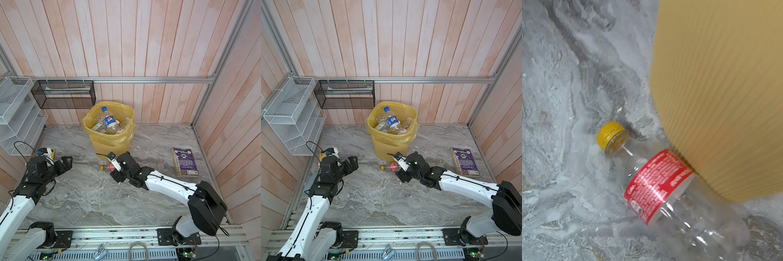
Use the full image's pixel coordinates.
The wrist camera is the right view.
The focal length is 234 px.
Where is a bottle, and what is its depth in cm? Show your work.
Location: (664, 194)
Opposite edges: (642, 219), (694, 172)
Span in pixels = √((694 - 642)² + (219 - 172)²) = 70 px
Actual span ≈ 5.6 cm
Distance = focal length · actual span / span in pixels = 234 · 5.6 / 70 = 18.7 cm
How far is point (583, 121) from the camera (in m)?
0.26
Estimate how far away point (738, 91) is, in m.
0.12
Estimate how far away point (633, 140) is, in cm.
23.9
